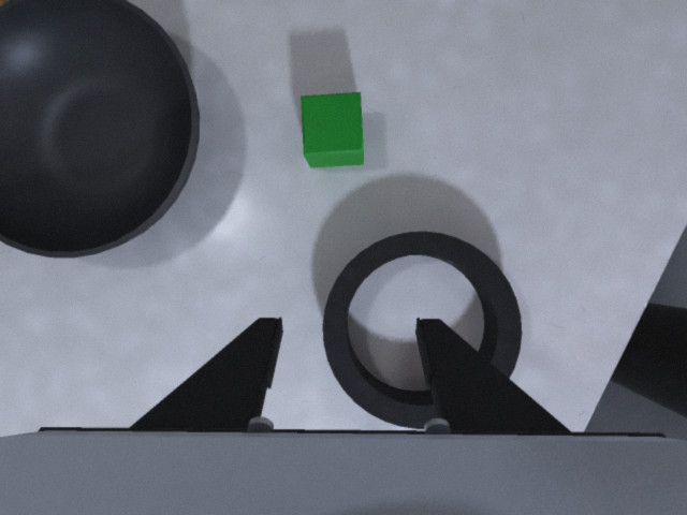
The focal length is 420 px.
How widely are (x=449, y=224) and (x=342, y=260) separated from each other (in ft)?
0.205

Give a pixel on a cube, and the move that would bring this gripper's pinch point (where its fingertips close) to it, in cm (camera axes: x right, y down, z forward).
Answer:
[332, 130], offset (-0.7, -8.3, 8.1)

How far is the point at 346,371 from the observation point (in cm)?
21.4

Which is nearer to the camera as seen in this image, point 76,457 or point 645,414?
point 76,457

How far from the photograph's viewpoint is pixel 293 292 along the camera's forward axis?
0.787 feet

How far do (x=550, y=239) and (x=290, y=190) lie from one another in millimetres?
147

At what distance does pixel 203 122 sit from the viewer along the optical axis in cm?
24.3

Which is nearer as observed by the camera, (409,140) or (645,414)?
(409,140)

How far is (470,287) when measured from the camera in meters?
0.235

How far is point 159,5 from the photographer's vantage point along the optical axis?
9.62 inches

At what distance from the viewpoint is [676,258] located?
52.3 cm

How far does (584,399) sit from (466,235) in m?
0.111

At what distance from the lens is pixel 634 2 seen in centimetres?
23.2

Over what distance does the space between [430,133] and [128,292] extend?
0.641ft

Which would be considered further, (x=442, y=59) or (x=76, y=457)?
(x=442, y=59)

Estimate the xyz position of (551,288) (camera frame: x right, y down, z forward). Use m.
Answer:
(0.115, 0.017, 0.233)

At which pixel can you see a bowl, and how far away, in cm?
(89, 124), 24.2 cm

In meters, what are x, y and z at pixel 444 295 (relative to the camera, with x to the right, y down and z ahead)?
(0.057, 0.021, 0.236)

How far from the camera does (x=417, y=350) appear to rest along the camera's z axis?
23.6 centimetres
